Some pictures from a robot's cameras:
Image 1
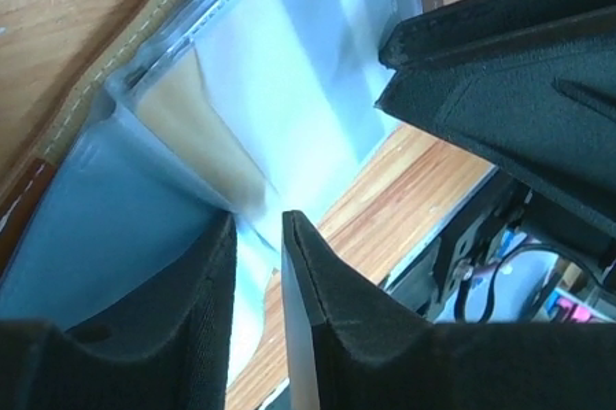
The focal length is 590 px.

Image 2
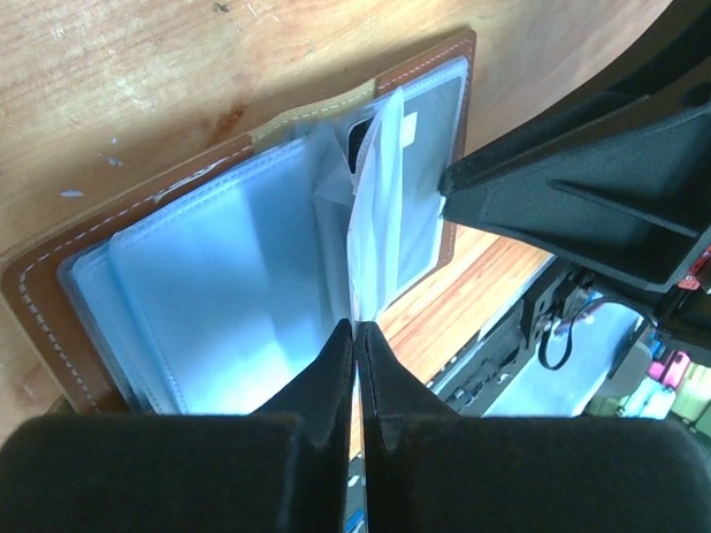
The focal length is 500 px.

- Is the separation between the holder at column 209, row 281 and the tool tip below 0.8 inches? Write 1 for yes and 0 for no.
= 0
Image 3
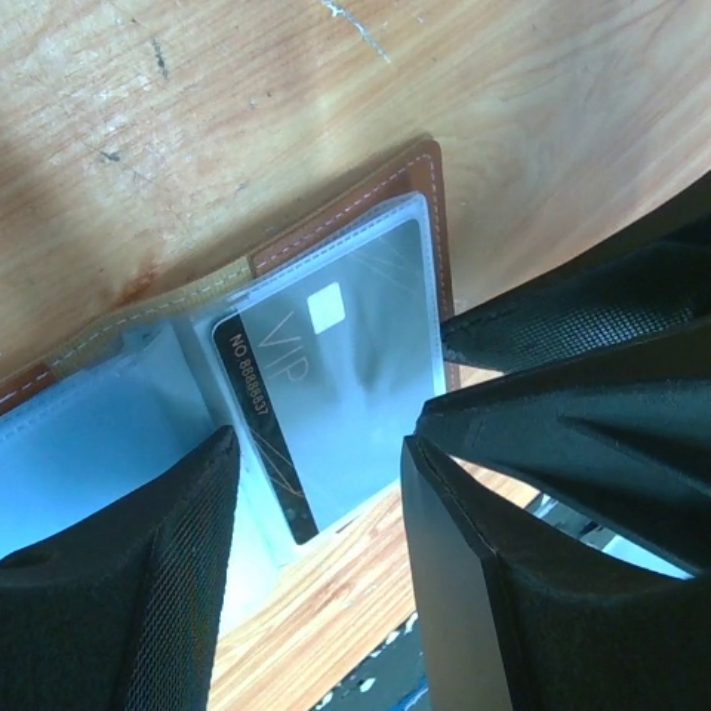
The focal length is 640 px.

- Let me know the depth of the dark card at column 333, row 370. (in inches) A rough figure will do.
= 6
